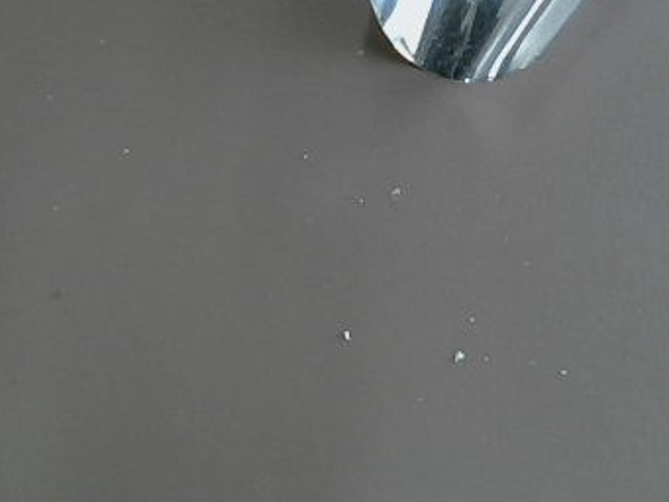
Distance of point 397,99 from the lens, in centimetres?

33.4 cm.

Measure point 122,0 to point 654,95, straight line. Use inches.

8.0 in.

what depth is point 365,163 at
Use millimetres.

333 mm.

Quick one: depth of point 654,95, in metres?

0.327 m.

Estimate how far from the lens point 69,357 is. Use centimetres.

33.5 cm.

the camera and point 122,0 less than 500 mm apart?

Yes.

